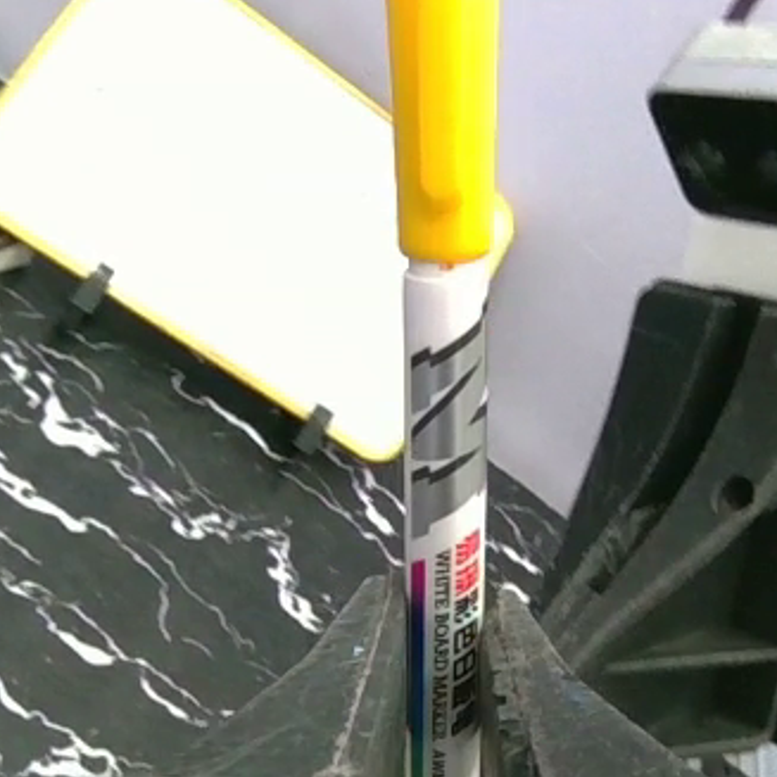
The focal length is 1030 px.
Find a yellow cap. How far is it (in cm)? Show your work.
Pixel: (450, 181)
Edge pixels: (393, 85), (495, 85)
Span in the image = 495 − 393 = 102 px
Actual span ≈ 1.1 cm
Depth = focal length × actual span / span in the image = 1030 × 1.1 / 102 = 11.1 cm
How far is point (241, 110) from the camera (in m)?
0.627
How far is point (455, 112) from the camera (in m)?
0.106
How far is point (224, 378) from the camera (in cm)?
63.4
